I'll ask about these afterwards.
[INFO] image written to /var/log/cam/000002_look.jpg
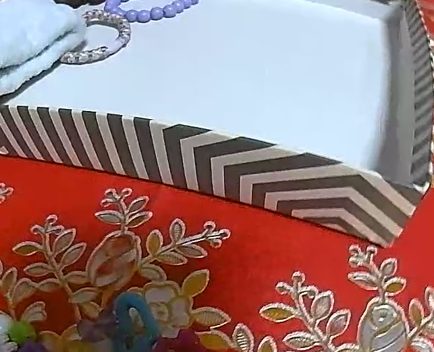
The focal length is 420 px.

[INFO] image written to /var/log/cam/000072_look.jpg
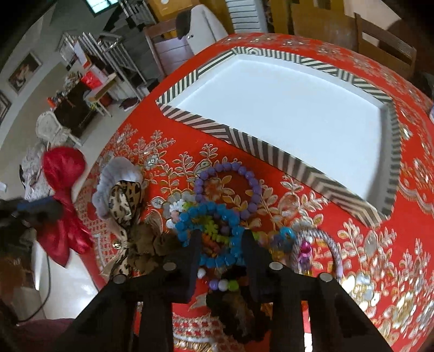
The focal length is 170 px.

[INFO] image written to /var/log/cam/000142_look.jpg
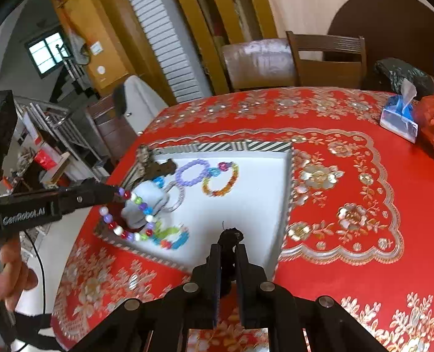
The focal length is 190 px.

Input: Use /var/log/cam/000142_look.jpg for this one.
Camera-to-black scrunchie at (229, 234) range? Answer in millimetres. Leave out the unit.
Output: 126
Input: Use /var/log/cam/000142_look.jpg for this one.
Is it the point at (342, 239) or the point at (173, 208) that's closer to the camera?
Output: point at (342, 239)
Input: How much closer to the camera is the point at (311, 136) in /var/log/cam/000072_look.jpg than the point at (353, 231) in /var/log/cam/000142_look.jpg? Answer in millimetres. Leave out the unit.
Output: 28
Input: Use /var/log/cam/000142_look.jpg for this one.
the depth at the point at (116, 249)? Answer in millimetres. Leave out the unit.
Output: 299
